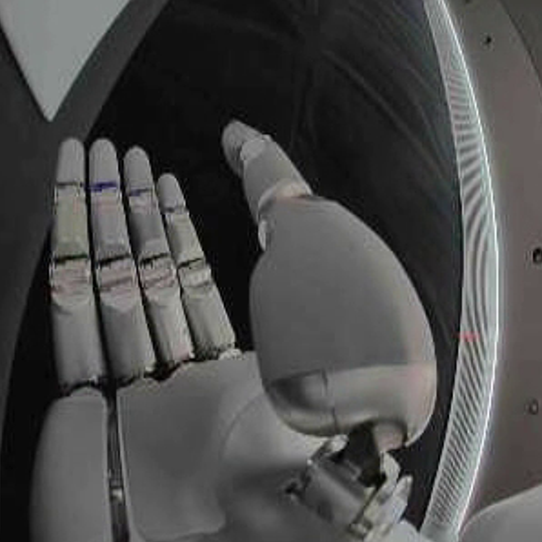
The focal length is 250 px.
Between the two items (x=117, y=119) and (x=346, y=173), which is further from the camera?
(x=346, y=173)

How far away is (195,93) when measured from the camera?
66.0cm

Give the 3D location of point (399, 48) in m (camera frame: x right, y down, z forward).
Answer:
(1.119, -1.393, 1.540)

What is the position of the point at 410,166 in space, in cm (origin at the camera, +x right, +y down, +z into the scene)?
(87.4, -47.7, 134.4)

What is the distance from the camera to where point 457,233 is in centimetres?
163.0

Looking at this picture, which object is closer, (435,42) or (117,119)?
(117,119)

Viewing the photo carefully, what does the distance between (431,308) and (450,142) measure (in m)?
1.441

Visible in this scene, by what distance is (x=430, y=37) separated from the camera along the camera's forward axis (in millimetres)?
2118

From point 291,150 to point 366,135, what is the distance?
0.540 meters

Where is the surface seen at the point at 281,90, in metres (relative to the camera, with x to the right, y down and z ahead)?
(0.051, -0.555, 0.845)

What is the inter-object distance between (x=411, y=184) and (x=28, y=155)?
163.0 cm

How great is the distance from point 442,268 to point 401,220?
519 mm

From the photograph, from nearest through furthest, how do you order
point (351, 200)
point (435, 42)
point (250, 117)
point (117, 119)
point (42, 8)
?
point (42, 8), point (117, 119), point (250, 117), point (351, 200), point (435, 42)

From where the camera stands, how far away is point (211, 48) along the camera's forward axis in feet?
2.280

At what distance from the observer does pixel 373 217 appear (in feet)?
3.541

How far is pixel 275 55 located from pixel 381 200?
0.727 m

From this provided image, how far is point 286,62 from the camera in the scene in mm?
871

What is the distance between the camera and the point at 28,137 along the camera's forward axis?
0.123 metres

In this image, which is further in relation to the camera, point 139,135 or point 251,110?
point 251,110

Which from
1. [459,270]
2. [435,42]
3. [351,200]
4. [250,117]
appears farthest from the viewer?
[435,42]

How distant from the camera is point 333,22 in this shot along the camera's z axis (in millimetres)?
1095

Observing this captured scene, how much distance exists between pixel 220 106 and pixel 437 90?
7.912 ft

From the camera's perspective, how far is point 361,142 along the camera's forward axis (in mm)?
1088
